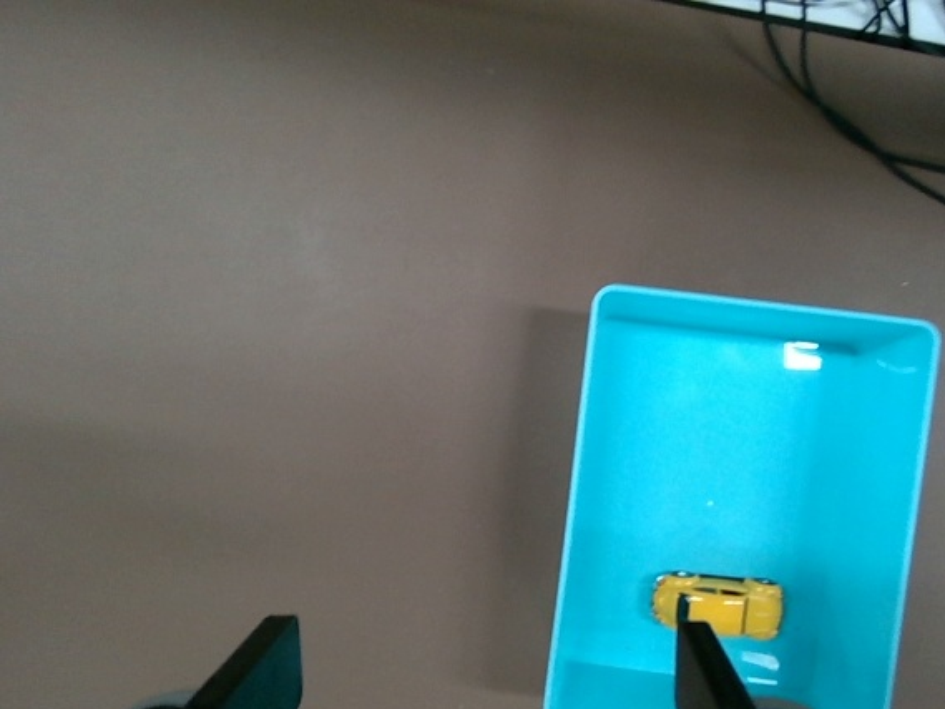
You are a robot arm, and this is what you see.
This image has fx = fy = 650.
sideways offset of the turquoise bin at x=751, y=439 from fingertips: right 0.195 metres
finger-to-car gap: 0.400 metres
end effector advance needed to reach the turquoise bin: 0.373 metres
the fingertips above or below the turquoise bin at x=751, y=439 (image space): below
